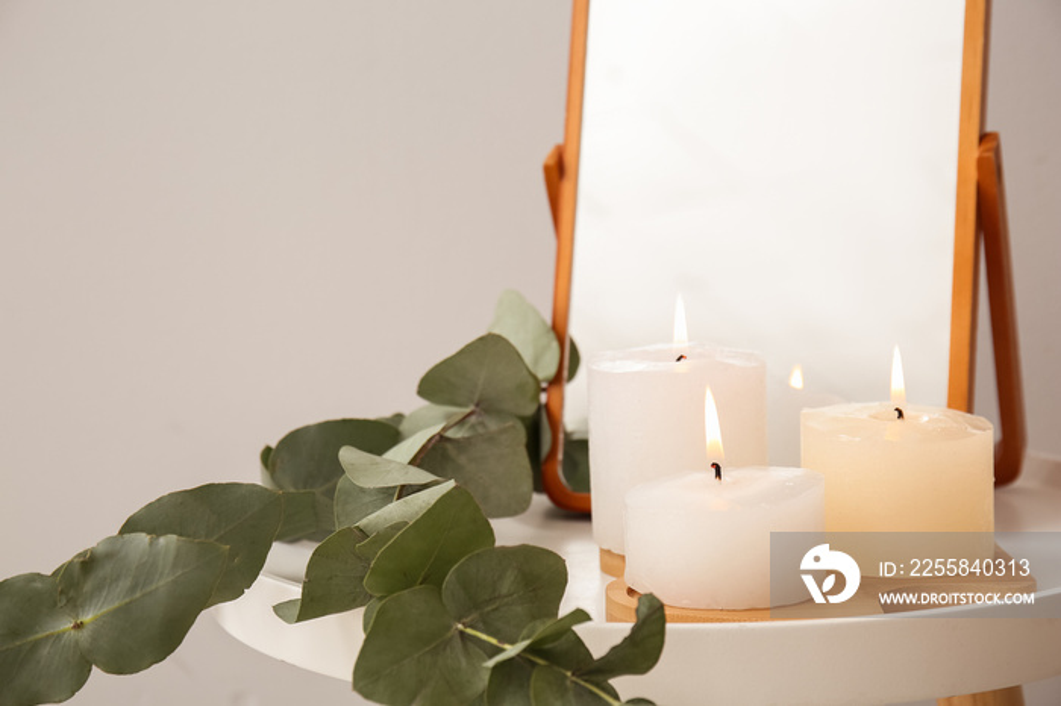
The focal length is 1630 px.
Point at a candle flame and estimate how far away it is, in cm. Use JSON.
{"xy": [713, 429], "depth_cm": 59.3}
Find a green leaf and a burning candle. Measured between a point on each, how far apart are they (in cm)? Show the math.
Green leaf: at (137, 597), depth ≈ 52.8 cm
Burning candle: at (667, 417), depth ≈ 63.8 cm
Offset across the image ≈ 18.9 cm
Depth offset = 63.8 - 52.8 = 11.0 cm
Total distance = √(offset across the image² + depth offset²) = √(18.9² + 11.0²) = 21.9 cm
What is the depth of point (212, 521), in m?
0.564
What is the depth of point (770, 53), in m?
0.759
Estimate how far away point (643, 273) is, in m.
0.782
